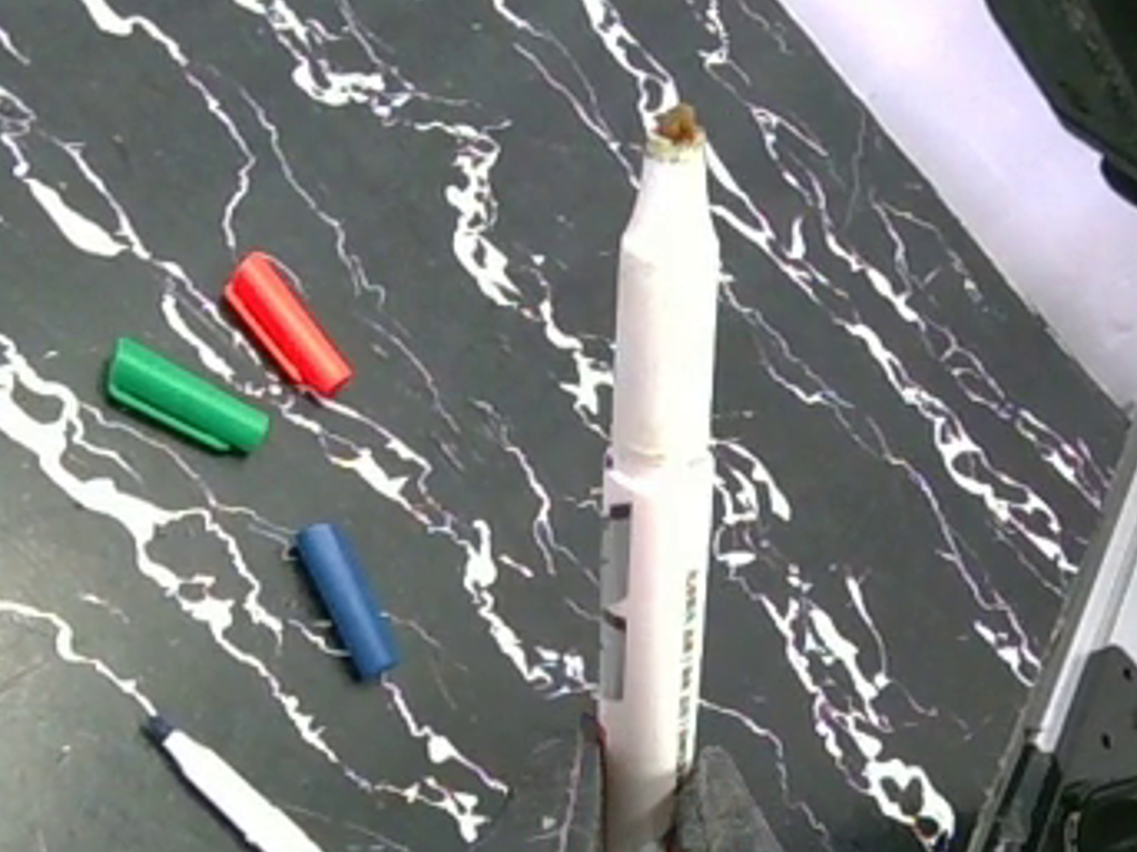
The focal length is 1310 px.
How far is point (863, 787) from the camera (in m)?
0.442
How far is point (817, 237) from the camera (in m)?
0.528
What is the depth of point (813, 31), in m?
0.584
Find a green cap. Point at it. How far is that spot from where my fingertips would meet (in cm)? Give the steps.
Where the fingertips would meet: pixel (640, 777), depth ≈ 14.9 cm
Green cap: pixel (160, 389), depth ≈ 32.4 cm
Ahead = object depth − fingertip depth = 32.4 − 14.9 = 17.5 cm
Right of the fingertips ≈ -12.2 cm
Down from the fingertips ≈ -7.4 cm
Straight-line distance = √(ahead² + right² + down²) = √(17.5² + (-12.2)² + (-7.4)²) = 22.6 cm
